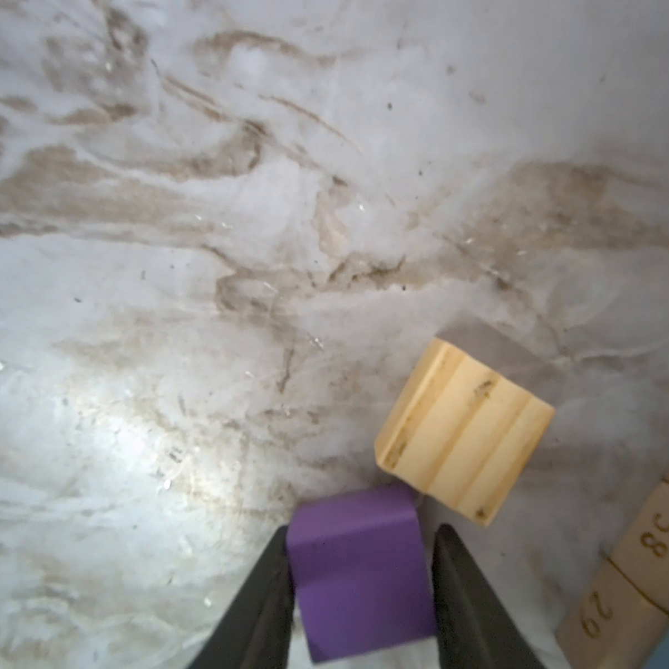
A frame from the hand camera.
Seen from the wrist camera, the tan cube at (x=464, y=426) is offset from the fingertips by two centimetres to the right.
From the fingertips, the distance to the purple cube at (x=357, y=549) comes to one centimetre.
